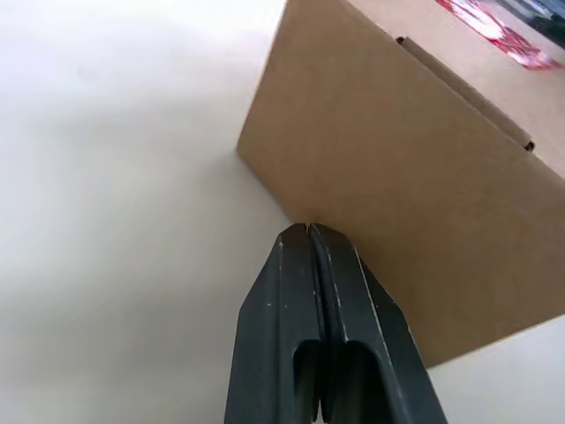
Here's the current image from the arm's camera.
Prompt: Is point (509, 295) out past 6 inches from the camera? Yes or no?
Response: no

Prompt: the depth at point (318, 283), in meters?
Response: 0.067

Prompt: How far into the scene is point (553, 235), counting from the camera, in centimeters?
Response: 6.2

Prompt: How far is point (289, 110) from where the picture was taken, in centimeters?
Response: 9.3

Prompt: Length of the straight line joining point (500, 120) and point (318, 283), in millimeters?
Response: 44

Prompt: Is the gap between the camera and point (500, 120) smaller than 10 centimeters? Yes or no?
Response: yes

